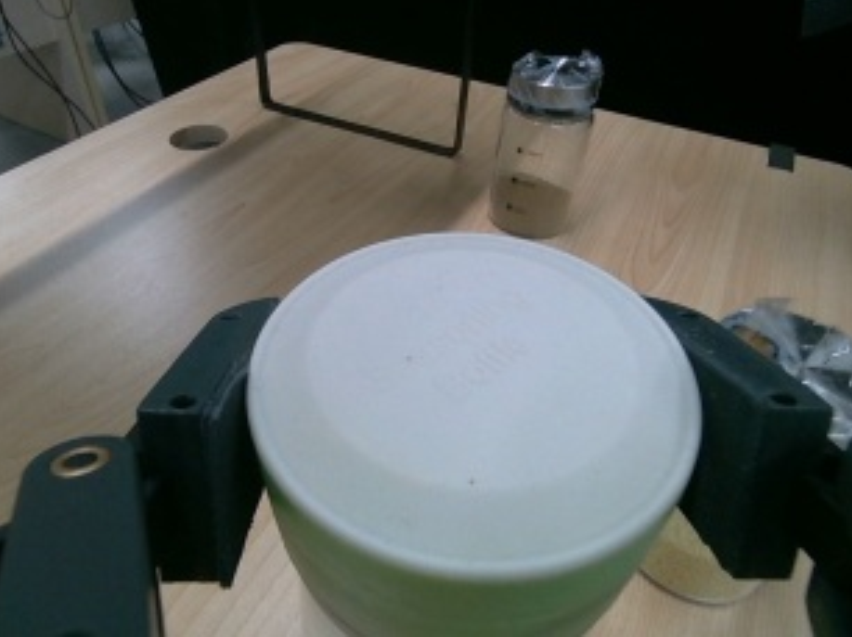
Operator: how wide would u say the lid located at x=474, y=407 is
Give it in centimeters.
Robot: 5.8 cm
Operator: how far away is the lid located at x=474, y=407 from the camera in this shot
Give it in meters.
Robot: 0.076 m
